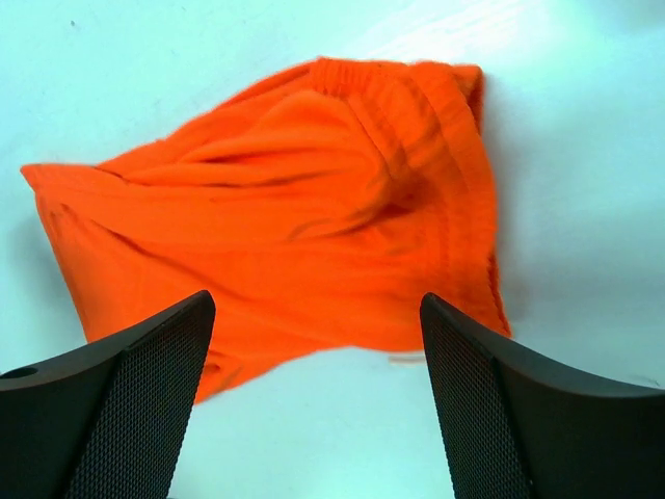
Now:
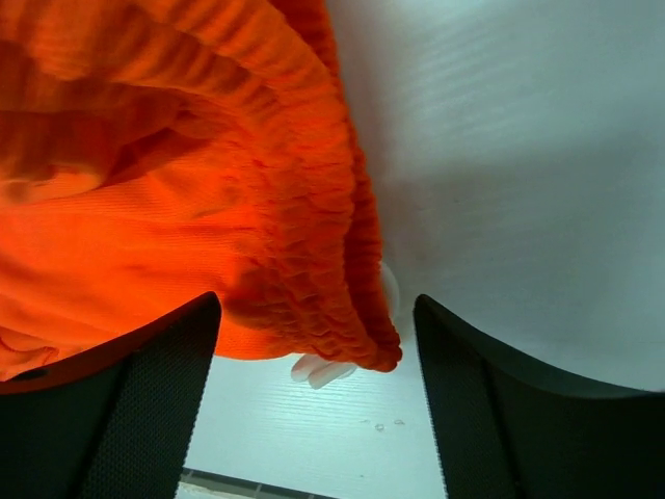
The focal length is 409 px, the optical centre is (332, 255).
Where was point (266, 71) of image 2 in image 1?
[468, 172]
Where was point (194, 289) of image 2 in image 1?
[377, 300]
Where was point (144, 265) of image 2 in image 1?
[344, 286]
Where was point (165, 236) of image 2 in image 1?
[368, 265]
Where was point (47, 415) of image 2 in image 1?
on the gripper
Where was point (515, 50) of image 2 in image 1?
[572, 176]
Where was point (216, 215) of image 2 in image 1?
[405, 252]
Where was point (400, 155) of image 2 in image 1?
[512, 225]
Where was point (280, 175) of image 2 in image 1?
[456, 225]
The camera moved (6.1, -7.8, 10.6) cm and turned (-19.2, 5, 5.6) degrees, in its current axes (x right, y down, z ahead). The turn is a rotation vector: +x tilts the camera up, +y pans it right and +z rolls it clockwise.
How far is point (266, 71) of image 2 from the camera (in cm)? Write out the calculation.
Match in image 1: (468, 172)
Lens distortion: small
Corrected for the turn = (468, 172) rotated by (19.2, -5, -5.6) degrees = (429, 4)
Disparity in x = 429 - 266 = 163 px
Pixels from centre = 429 - 332 = 97 px
Depth = (focal length * move right - pixels from centre * move ahead) / disparity = (409 * 6.1 - 97 * 10.6) / 163 = (2494.9 - 1028.2) / 163 = 1466.7 / 163 = 9.0 cm
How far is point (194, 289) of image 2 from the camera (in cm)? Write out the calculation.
Match in image 1: (377, 300)
Lens distortion: small
Corrected for the turn = (377, 300) rotated by (19.2, -5, -5.6) degrees = (339, 158)
Disparity in x = 339 - 194 = 145 px
Pixels from centre = 339 - 332 = 7 px
Depth = (focal length * move right - pixels from centre * move ahead) / disparity = (409 * 6.1 - 7 * 10.6) / 145 = (2494.9 - 74.2) / 145 = 2420.7 / 145 = 16.7 cm
